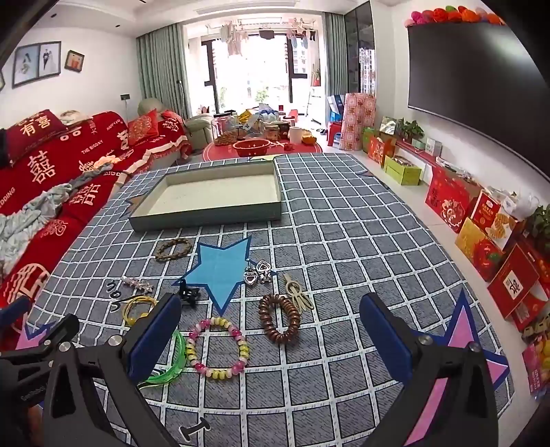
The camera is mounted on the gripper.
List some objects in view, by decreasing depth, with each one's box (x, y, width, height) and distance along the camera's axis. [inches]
- green cardboard box: [384, 155, 37, 31]; 63.7 in
- gray rectangular box: [129, 161, 153, 71]; 17.4 in
- brown braided bracelet: [155, 238, 37, 23]; 12.1 in
- silver heart earring: [256, 260, 15, 24]; 10.7 in
- silver heart earring: [243, 259, 16, 27]; 10.3 in
- silver hair clip: [121, 276, 32, 17]; 9.9 in
- brown braided bracelet: [258, 294, 42, 50]; 8.6 in
- yellow hair tie: [122, 295, 35, 32]; 8.0 in
- green plastic bracelet: [138, 330, 49, 59]; 6.5 in

